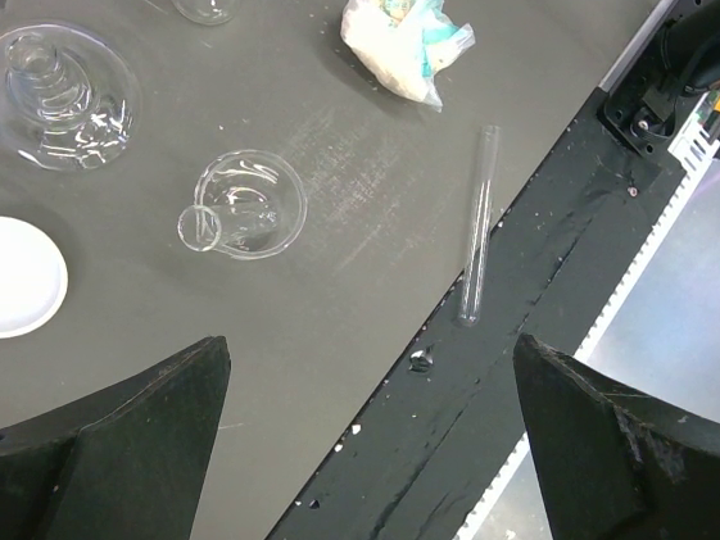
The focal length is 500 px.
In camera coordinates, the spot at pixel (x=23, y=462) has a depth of 6 cm.
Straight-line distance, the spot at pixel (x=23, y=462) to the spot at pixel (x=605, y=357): 42 cm.
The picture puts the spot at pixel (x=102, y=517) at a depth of 8 cm.
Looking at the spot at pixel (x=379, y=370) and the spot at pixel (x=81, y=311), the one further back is the spot at pixel (x=379, y=370).
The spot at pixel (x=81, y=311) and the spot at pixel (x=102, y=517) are 25 cm apart.
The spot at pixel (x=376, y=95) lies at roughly 36 cm from the camera.
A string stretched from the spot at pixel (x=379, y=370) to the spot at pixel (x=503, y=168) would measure 18 cm.
